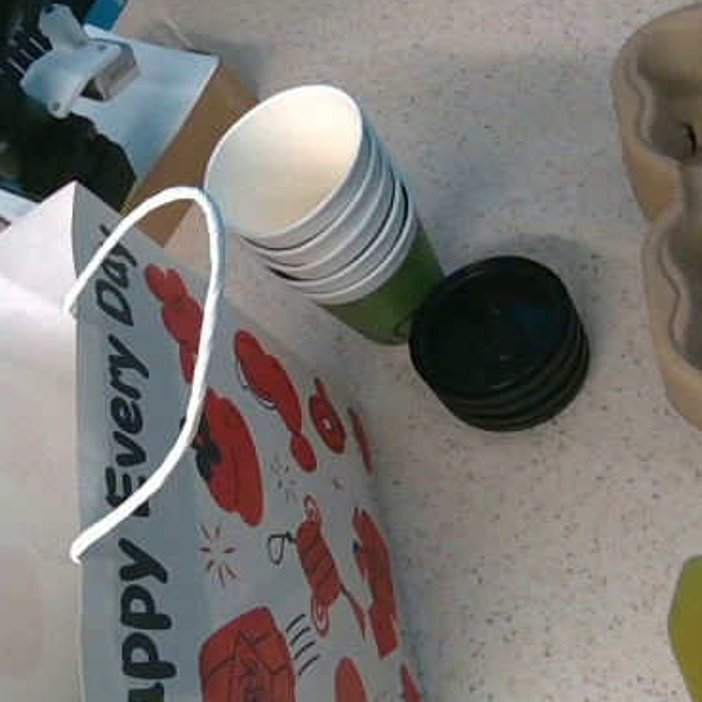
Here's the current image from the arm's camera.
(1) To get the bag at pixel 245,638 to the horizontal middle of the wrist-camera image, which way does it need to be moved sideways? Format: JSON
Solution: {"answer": "right"}
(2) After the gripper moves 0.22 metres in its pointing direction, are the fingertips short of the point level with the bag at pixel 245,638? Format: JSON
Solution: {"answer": false}
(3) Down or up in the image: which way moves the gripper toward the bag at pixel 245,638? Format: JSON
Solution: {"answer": "down"}
